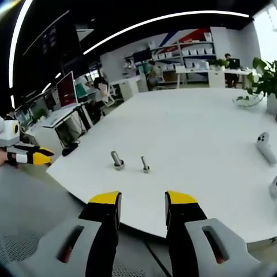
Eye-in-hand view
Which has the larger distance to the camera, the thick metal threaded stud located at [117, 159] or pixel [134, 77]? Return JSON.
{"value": "pixel [134, 77]"}
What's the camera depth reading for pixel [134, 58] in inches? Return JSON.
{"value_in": 141.6}
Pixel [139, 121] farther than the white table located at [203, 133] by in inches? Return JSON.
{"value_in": 9.3}
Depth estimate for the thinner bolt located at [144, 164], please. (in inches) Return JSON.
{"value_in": 13.7}
